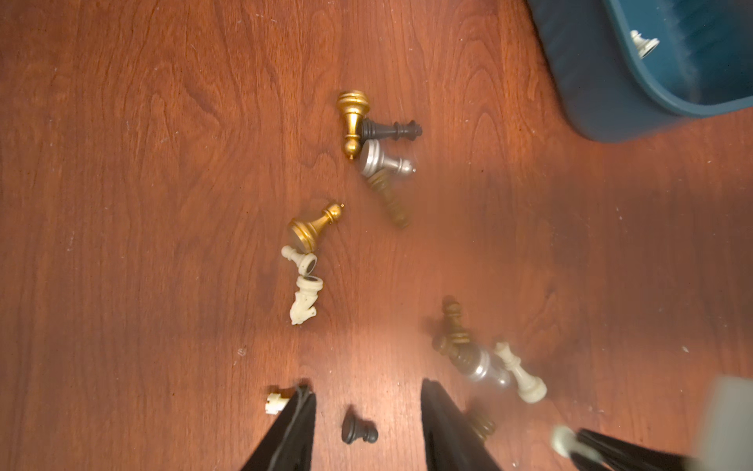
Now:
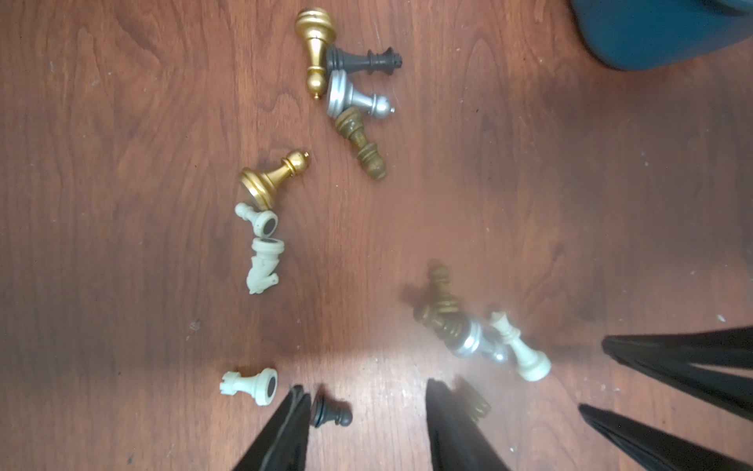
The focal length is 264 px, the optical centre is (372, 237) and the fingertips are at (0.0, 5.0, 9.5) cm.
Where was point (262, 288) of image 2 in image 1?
[302, 320]
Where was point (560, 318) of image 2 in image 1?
[553, 348]
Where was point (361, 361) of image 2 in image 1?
[385, 384]
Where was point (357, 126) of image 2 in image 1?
[386, 184]
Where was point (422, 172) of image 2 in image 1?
[438, 222]
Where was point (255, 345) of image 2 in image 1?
[294, 370]
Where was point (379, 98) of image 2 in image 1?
[404, 161]
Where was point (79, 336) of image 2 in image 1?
[139, 360]
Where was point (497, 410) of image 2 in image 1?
[502, 428]
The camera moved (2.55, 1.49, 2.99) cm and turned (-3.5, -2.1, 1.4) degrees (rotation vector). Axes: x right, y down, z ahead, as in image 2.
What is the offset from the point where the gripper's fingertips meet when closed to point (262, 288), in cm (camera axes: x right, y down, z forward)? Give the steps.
Match in image 1: (302, 320)
Lens distortion: small
Without the rotation = (302, 320) rotated by (3.5, 2.1, -1.4) degrees = (315, 303)
Disparity in x = 315 - 262 = 53 px
Pixels from centre = 315 - 372 = -57 px
Depth = (focal length * move right - pixels from centre * move ahead) / disparity = (264 * 2.55 - (-57) * 2.99) / 53 = (673.2 - (-170.43)) / 53 = 843.63 / 53 = 15.9 cm
Right of the camera: about -6.6 cm
Down from the camera: about 2.9 cm
Offset = (right, down, depth) - fingertips = (-6.6, 2.9, 15.9) - (0.0, 5.0, 9.5) = (-6.6, -2.1, 6.4) cm
Between the fingers? no
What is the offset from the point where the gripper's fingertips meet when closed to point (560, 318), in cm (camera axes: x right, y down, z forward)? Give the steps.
Match in image 1: (553, 348)
Lens distortion: small, but non-square pixels can throw off triangulation
Estimated depth: about 18.0 cm
Right of the camera: about 12.9 cm
Down from the camera: about 5.2 cm
Offset = (right, down, depth) - fingertips = (12.9, 5.2, 18.0) - (0.0, 5.0, 9.5) = (12.9, 0.2, 8.5) cm
Between the fingers? no
